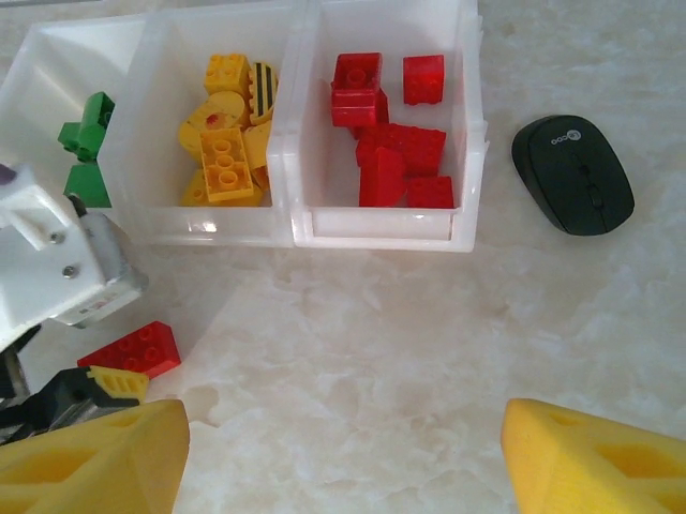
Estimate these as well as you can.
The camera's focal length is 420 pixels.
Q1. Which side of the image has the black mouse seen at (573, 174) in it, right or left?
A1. right

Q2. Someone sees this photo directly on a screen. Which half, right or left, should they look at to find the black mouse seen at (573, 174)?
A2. right

